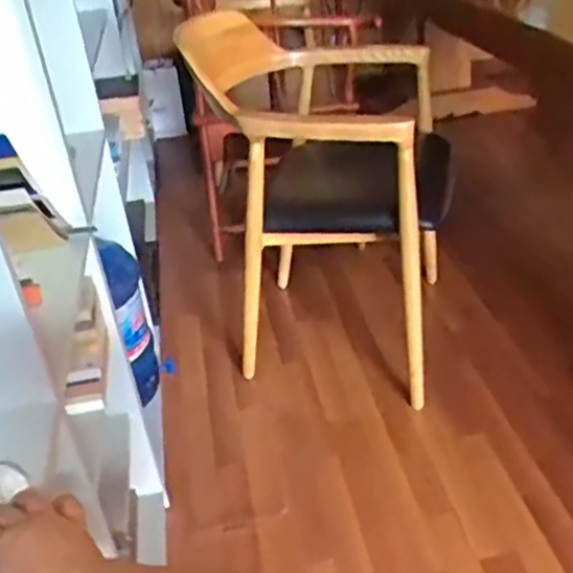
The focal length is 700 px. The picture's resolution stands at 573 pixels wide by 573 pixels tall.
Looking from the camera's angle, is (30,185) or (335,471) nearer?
(30,185)

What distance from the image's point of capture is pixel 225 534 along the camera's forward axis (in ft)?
4.486

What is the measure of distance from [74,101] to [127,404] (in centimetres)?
60.5

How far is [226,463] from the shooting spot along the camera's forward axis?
58.83 inches

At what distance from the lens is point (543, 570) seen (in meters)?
1.211

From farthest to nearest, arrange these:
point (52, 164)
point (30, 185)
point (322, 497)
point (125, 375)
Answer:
point (322, 497)
point (125, 375)
point (52, 164)
point (30, 185)

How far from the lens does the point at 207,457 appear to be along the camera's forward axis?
151.1 cm

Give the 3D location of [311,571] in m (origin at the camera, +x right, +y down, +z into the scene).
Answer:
(0.045, 0.522, 1.268)

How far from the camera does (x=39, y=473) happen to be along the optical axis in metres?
0.722

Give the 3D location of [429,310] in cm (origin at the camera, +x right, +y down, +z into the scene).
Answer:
(35.8, 5.9, 174.5)

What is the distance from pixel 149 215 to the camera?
7.695 feet

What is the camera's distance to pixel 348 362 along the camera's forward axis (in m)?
1.677

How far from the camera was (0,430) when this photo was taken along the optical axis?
70.9cm

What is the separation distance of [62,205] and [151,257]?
1.176 meters

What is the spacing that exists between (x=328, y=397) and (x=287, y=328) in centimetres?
29.6

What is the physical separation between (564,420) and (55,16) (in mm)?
1345

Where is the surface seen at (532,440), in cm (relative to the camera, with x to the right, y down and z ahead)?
(52.9, 33.1, 148.7)

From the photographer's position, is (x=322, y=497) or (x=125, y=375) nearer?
(x=125, y=375)

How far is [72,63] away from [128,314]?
0.504 meters

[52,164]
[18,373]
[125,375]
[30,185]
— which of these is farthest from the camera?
[125,375]

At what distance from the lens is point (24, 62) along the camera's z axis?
90.1 cm

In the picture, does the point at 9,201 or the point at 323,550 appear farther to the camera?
the point at 323,550

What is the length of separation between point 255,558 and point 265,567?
0.089ft
